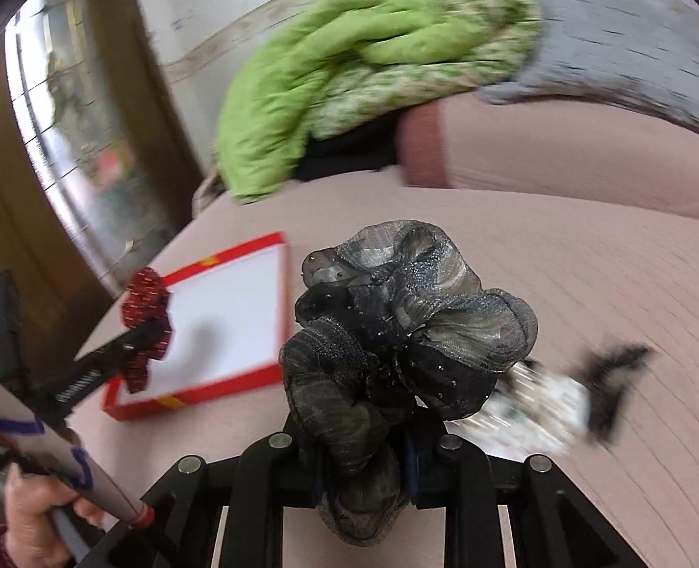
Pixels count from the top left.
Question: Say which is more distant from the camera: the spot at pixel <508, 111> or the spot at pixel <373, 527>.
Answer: That would be the spot at pixel <508, 111>.

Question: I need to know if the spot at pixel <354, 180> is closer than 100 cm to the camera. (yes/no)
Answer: Yes

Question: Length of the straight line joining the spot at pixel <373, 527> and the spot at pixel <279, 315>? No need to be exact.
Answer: About 29 cm apart.

